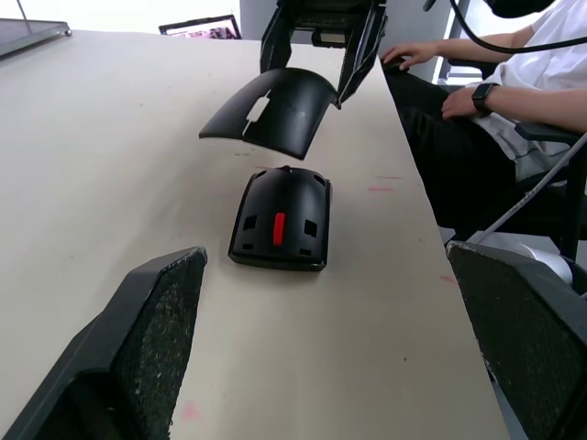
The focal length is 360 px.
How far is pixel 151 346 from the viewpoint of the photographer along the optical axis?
67 mm

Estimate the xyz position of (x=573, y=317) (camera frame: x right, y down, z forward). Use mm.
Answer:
(49, 17, 62)

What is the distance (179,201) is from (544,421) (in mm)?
254

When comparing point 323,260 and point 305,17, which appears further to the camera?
point 305,17

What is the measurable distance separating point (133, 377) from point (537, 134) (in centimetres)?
85.7

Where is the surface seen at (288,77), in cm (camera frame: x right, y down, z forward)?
(-0.3, -8.6, 21.5)

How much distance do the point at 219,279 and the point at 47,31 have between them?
69.7 cm

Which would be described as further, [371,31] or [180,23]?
[180,23]

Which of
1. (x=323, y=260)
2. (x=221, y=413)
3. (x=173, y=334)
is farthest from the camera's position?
(x=323, y=260)

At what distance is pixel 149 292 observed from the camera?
69mm

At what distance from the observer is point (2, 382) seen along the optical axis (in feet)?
0.535

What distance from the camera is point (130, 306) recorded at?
66mm

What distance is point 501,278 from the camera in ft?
0.258

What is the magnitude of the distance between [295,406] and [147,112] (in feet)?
1.205

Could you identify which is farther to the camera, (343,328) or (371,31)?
(371,31)

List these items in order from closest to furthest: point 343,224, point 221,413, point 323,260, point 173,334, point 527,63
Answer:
point 173,334, point 221,413, point 323,260, point 343,224, point 527,63

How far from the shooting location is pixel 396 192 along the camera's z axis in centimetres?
29.1

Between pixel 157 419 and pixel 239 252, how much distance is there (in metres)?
0.145

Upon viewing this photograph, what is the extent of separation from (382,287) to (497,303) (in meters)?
0.133

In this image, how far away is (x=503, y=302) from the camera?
78mm

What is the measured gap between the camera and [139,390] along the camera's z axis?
6.2 centimetres

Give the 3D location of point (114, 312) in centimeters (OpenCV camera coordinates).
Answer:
(-3.3, 1.7, 6.5)

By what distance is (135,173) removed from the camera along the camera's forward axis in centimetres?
30.5
